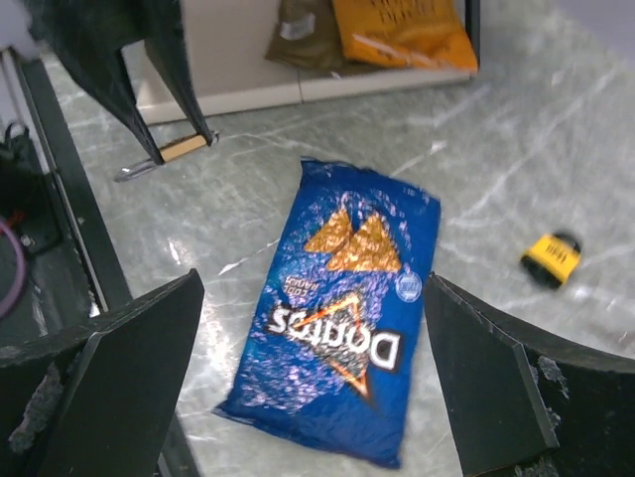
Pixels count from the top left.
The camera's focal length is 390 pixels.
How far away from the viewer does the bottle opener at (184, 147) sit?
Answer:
about 258 mm
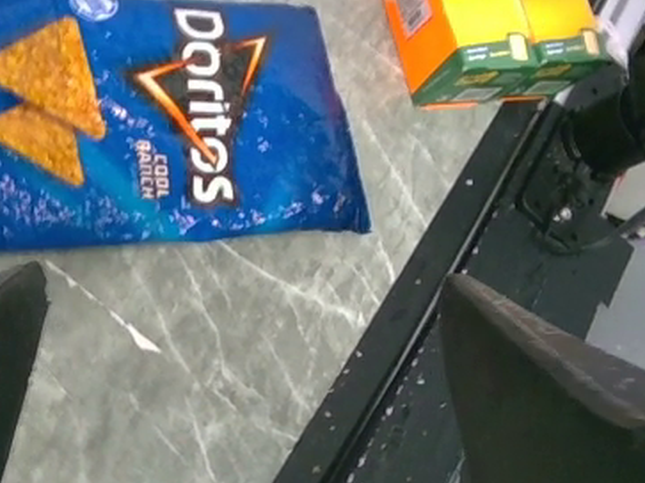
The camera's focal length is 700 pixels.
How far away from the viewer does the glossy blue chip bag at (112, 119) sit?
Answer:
about 404 mm
